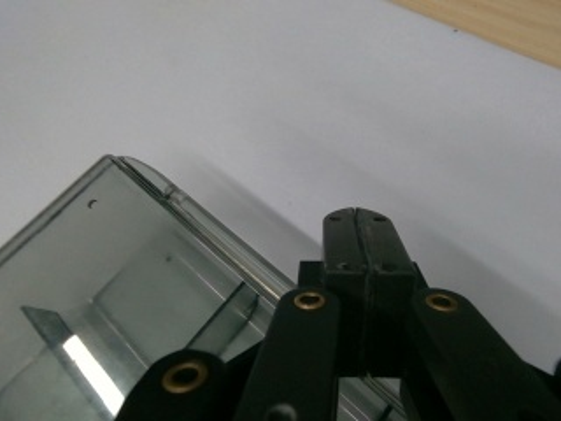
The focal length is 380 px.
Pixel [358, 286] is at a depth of 7.5cm.
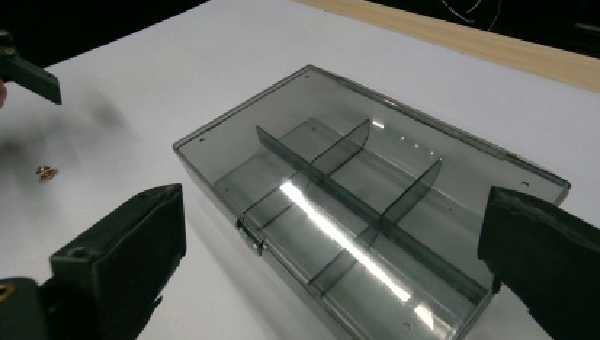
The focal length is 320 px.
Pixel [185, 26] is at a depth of 46.7cm.
